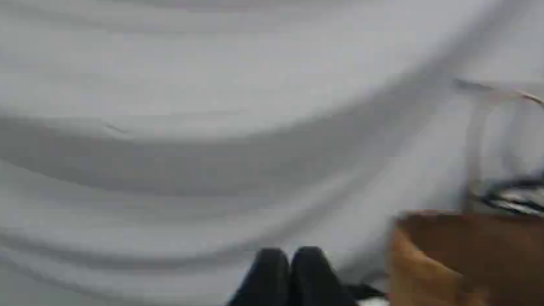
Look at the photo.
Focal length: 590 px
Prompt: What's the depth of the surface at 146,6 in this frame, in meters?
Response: 1.22 m

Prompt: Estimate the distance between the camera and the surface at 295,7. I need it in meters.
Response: 1.30 m

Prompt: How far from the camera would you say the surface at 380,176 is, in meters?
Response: 1.48 m

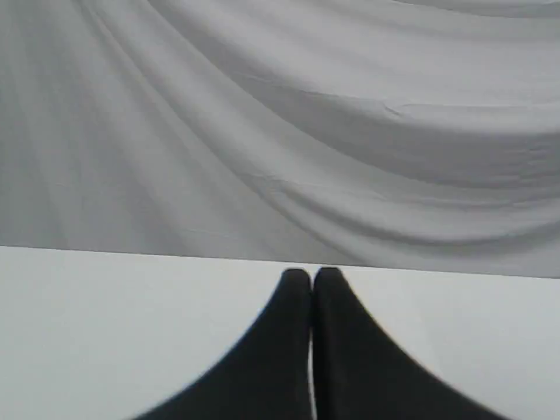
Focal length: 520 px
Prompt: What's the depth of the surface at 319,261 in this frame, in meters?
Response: 1.41 m

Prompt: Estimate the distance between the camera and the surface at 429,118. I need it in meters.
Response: 1.19 m

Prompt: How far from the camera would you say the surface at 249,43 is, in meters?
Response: 1.24 m

